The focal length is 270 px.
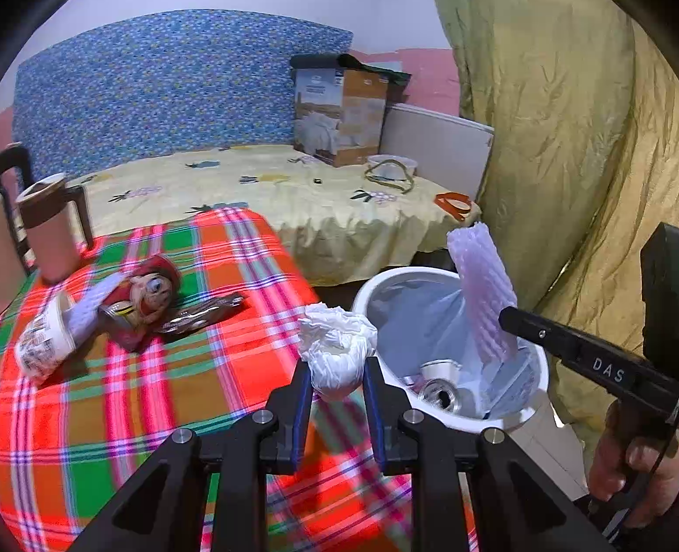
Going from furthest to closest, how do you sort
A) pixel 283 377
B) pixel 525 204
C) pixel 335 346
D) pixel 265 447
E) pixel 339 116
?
pixel 339 116 > pixel 525 204 > pixel 283 377 > pixel 335 346 > pixel 265 447

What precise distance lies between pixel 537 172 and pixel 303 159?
1026mm

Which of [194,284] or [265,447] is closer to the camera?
[265,447]

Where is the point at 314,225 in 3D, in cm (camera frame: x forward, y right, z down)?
(63.0, -5.8, -11.9)

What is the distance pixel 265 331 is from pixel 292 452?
0.565 ft

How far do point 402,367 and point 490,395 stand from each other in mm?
138

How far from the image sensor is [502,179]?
2.823 ft

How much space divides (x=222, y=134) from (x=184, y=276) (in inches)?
49.77

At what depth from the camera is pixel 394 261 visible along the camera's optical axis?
830 millimetres

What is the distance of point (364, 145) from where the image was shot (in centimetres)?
126.6

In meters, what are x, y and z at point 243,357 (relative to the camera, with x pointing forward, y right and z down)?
(0.201, -0.077, 0.065)

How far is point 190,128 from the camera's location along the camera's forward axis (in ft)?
3.49

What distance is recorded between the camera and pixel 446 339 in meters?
0.37

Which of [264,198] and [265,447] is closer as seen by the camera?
[265,447]

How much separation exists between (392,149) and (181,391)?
1.45 meters

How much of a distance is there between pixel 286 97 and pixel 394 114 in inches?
23.64

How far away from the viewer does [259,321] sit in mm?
237

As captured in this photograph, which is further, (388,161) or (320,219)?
(388,161)

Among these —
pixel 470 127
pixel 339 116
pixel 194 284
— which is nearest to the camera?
pixel 194 284

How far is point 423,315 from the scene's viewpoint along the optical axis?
36.9cm

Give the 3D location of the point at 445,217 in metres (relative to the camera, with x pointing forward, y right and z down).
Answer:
(0.858, 0.361, -0.204)

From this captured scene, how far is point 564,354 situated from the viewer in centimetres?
10.9

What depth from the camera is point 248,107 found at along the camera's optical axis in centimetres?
117.5
